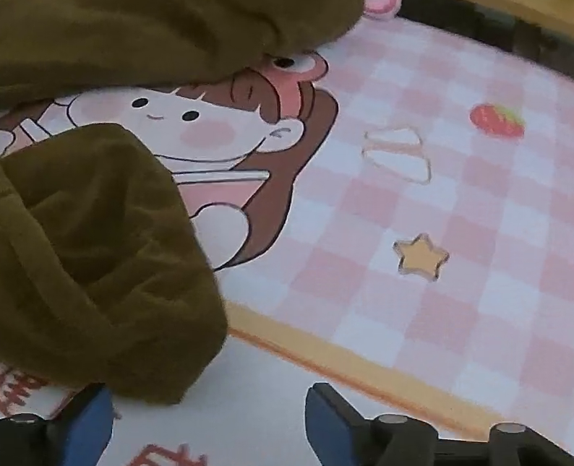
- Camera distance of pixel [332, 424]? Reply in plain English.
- From where the picture was taken, pixel [332, 424] is about 103 mm away.
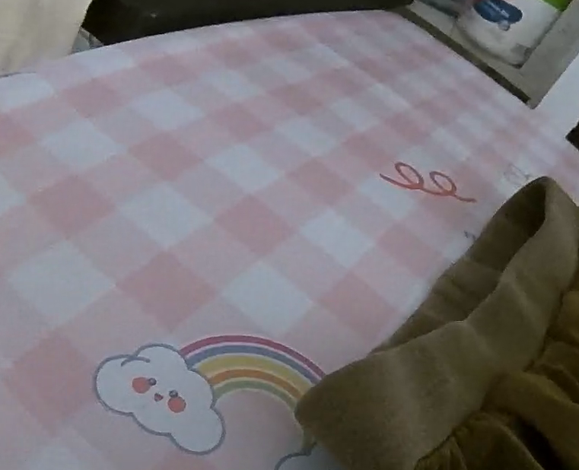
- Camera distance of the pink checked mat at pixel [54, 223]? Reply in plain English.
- From where the picture was taken, the pink checked mat at pixel [54, 223] is about 190 mm away.
